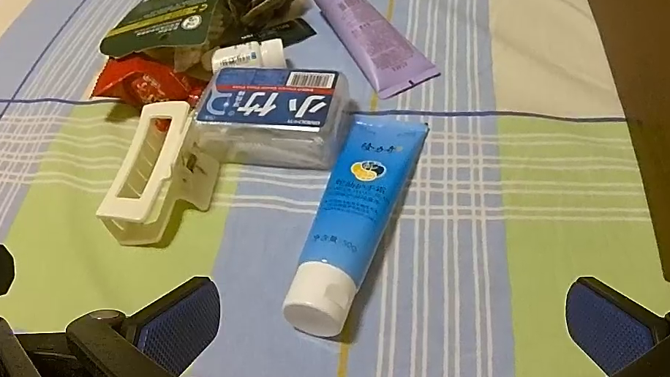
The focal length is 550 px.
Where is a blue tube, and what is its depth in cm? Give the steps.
Pixel: (358, 200)
Edges: (316, 209), (383, 236)
Apparent span = √((383 - 316)² + (236 - 209)²) = 72 px
Physical span ≈ 3.5 cm
Distance = focal length · physical span / apparent span = 550 · 3.5 / 72 = 26.7 cm
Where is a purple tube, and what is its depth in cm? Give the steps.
Pixel: (372, 32)
Edges: (350, 57), (386, 19)
Apparent span = √((386 - 350)² + (57 - 19)²) = 52 px
Physical span ≈ 3.6 cm
Distance = focal length · physical span / apparent span = 550 · 3.6 / 52 = 38.1 cm
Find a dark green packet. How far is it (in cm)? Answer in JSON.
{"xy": [164, 14], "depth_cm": 35.3}
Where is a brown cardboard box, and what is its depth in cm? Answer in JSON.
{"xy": [668, 54], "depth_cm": 25.2}
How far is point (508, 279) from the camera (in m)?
0.254
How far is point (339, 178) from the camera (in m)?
0.280
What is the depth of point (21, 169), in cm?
30.7
